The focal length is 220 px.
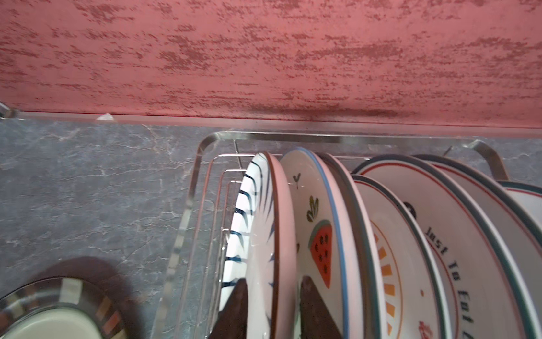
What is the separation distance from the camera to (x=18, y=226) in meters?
0.33

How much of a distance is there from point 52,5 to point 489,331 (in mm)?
455

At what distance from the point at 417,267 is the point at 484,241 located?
0.04 m

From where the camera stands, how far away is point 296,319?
0.09m

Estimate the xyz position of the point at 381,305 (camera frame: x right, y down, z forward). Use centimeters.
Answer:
(4.3, 4.9, 8.6)

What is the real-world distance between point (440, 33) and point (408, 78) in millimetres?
61

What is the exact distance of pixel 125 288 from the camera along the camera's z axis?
28.3 centimetres

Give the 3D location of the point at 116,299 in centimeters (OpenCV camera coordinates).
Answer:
(-19.6, 15.4, 27.8)

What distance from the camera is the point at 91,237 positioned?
1.028 feet

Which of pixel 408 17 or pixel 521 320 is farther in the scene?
pixel 408 17

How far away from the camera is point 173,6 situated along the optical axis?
0.24m

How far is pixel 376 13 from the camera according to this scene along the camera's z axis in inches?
9.05

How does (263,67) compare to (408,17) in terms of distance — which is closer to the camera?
(408,17)

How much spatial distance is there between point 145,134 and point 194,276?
24.5cm

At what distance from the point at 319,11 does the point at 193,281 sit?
1.098ft

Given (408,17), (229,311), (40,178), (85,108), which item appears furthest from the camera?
(85,108)

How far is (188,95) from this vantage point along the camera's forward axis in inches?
14.53

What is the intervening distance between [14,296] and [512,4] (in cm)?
61.9

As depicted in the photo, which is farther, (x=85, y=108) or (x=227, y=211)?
(x=85, y=108)

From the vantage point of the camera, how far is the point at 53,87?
38.0 cm

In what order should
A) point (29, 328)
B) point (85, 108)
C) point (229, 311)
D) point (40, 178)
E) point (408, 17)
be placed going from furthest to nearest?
point (85, 108) > point (40, 178) > point (29, 328) > point (408, 17) > point (229, 311)

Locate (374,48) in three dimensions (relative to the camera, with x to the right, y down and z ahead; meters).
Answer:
(0.126, -0.138, 0.266)

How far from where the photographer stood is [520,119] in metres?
0.36
